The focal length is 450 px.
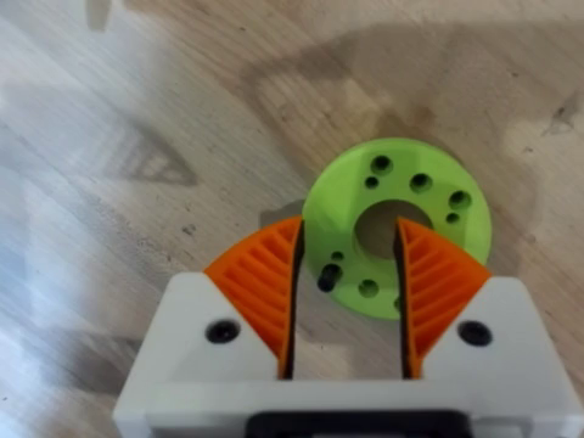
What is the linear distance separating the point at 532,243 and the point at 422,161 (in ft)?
0.257

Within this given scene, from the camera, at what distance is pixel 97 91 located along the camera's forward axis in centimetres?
23.1

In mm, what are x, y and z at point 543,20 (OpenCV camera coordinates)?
(108, -86, 180)

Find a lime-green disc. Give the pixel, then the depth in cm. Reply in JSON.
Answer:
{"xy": [411, 197], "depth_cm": 18.9}

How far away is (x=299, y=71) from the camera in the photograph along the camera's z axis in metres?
0.208

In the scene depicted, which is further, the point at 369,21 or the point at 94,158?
the point at 94,158

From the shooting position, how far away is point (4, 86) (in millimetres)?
240

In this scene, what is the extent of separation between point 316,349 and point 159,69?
168 millimetres

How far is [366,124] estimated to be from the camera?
0.685 ft

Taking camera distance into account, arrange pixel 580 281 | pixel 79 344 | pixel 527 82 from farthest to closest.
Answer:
pixel 79 344
pixel 580 281
pixel 527 82

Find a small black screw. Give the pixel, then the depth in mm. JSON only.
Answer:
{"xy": [326, 275], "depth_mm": 201}

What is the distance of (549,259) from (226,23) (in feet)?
0.634

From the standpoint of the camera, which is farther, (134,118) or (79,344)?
(79,344)

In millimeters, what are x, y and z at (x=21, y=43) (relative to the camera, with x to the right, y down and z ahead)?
(-132, -87, 231)

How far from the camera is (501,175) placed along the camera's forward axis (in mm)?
204

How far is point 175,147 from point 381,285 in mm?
123

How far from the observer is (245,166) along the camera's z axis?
0.745 ft

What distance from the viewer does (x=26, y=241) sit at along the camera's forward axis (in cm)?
26.7

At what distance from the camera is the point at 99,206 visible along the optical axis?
0.822 ft
